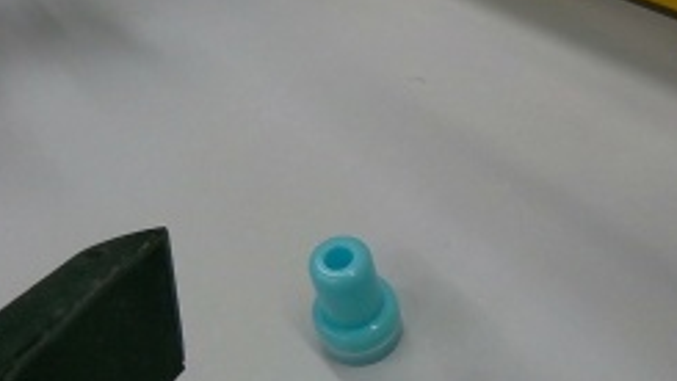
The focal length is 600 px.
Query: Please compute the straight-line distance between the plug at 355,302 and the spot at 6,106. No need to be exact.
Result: They're about 24cm apart.
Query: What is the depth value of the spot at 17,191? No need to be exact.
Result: Roughly 27cm.
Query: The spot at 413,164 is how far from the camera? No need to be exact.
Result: Roughly 23cm.
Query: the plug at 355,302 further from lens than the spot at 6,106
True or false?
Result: false
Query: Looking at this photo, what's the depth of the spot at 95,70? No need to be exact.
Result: I'd estimate 33cm.
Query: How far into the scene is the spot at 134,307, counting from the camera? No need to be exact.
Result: The camera is 8cm from the spot at 134,307.
